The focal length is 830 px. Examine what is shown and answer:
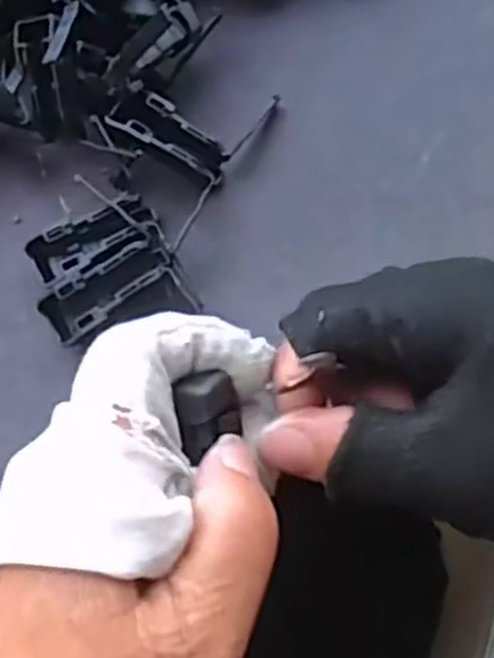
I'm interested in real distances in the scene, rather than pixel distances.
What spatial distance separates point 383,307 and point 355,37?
17.7 cm

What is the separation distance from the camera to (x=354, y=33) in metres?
0.347

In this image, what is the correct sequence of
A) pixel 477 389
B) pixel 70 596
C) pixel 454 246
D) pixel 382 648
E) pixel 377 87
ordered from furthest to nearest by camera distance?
pixel 382 648 > pixel 377 87 > pixel 454 246 > pixel 477 389 > pixel 70 596

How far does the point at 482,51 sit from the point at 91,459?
0.244 metres

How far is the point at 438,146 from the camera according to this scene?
325mm

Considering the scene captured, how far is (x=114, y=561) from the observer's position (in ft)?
0.610

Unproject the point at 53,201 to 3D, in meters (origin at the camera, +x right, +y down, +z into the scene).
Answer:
(-0.078, -0.052, 0.332)

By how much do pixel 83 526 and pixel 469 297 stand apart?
0.366ft

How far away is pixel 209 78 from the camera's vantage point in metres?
0.341

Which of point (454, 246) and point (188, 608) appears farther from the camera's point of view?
point (454, 246)

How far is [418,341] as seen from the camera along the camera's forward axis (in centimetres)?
21.5

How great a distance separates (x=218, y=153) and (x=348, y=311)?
0.125 m

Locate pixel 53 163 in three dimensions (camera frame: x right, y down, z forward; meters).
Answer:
(-0.079, -0.068, 0.336)

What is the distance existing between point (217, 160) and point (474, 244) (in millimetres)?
104

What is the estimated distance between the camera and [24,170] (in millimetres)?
336

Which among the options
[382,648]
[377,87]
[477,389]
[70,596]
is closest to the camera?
[70,596]

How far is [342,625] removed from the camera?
2.034 ft

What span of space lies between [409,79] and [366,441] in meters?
0.185

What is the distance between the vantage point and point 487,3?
13.65 inches

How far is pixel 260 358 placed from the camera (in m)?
0.232

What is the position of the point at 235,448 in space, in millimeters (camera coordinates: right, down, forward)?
(-3, 31, 221)

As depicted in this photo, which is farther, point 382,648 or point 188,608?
point 382,648

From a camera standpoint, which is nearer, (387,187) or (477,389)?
(477,389)
